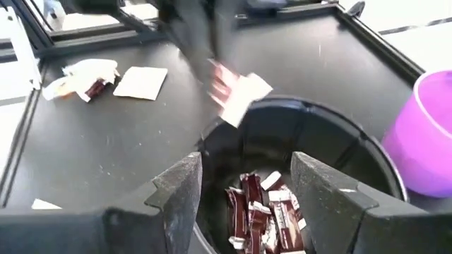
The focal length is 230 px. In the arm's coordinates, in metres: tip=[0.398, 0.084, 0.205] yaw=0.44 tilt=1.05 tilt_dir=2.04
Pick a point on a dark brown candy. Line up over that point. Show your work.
Dark brown candy: pixel (281, 205)
Where the gripper would land: (242, 253)
Error right in the image ≈ 0.050 m
Error up in the image ≈ 0.049 m
Image right, in the arm's axes = (cos(yaw), sin(yaw)) = (cos(0.44), sin(0.44)) = (0.905, 0.426)
Image up, in the arm's axes = (-sin(yaw), cos(yaw)) = (-0.426, 0.905)
Move = error right × image right + error up × image up = 0.050 × (0.905, 0.426) + 0.049 × (-0.426, 0.905) = (0.024, 0.066) m
New position = tip + move = (0.398, 0.084) + (0.024, 0.066) = (0.422, 0.150) m
Distance to move = √(0.024² + 0.066²) = 0.070 m
Lined up already (within 0.02 m)? 0.070 ≥ 0.02, so no
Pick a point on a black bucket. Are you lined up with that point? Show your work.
Black bucket: pixel (289, 124)
Where the gripper would land: (242, 253)
Error right in the image ≈ 0.057 m
Error up in the image ≈ 0.112 m
Image right, in the arm's axes = (cos(yaw), sin(yaw)) = (cos(0.44), sin(0.44)) = (0.905, 0.426)
Image up, in the arm's axes = (-sin(yaw), cos(yaw)) = (-0.426, 0.905)
Move = error right × image right + error up × image up = 0.057 × (0.905, 0.426) + 0.112 × (-0.426, 0.905) = (0.004, 0.126) m
New position = tip + move = (0.398, 0.084) + (0.004, 0.126) = (0.402, 0.210) m
Distance to move = √(0.004² + 0.126²) = 0.126 m
Lined up (within 0.02 m)? 0.126 ≥ 0.02, so no
